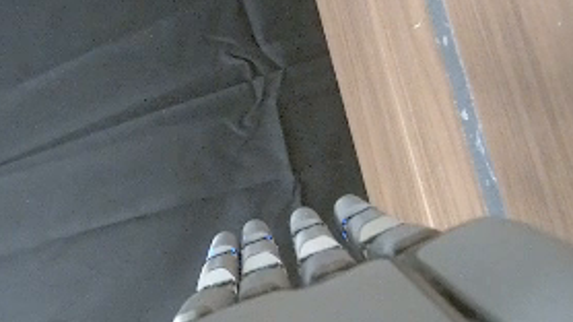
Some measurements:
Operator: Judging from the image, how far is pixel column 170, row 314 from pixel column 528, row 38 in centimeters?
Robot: 40.3 centimetres
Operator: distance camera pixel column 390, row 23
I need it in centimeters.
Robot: 33.2 centimetres
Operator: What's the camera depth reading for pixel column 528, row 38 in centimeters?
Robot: 19.8 centimetres
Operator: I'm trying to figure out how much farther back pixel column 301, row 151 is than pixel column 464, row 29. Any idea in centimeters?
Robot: 26.4 centimetres
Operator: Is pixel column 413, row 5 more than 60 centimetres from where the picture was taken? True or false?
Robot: False
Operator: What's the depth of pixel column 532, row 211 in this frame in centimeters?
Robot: 22.3 centimetres
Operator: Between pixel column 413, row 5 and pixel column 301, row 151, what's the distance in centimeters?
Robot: 23.6 centimetres
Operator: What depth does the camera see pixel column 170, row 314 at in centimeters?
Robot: 47.6 centimetres
